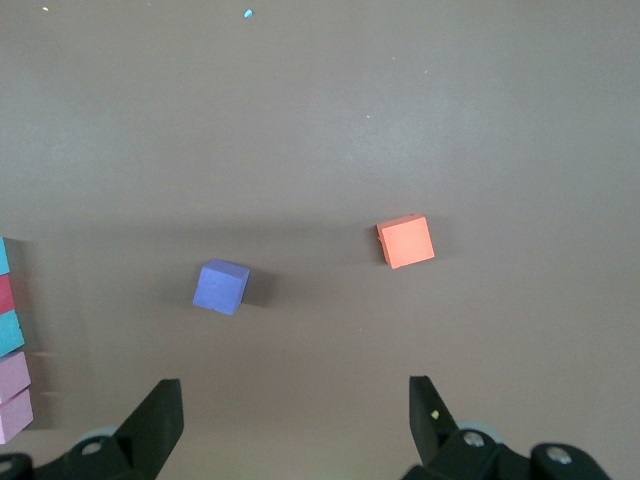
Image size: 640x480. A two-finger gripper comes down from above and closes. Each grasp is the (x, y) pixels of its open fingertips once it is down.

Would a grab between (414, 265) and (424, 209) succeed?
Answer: Yes

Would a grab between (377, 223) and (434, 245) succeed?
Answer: Yes

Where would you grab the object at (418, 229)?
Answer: [[376, 247], [431, 231]]

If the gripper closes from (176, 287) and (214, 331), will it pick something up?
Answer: No

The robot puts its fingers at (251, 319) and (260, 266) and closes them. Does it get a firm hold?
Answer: No

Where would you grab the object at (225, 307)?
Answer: [[198, 277], [250, 293]]

